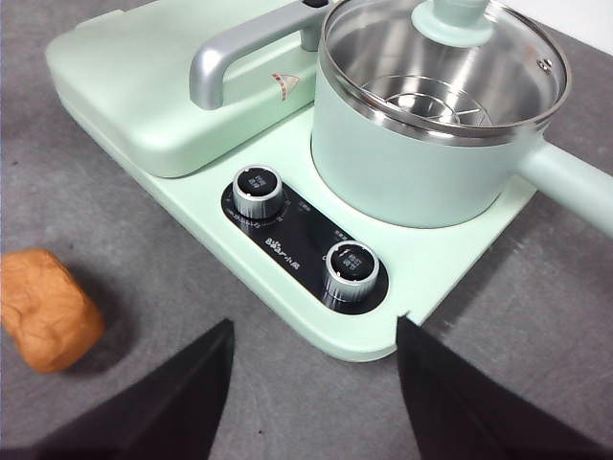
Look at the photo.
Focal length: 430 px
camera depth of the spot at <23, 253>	27.6 centimeters
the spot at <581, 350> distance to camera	31.7 centimeters
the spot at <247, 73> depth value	32.1 centimeters
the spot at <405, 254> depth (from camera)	28.8 centimeters
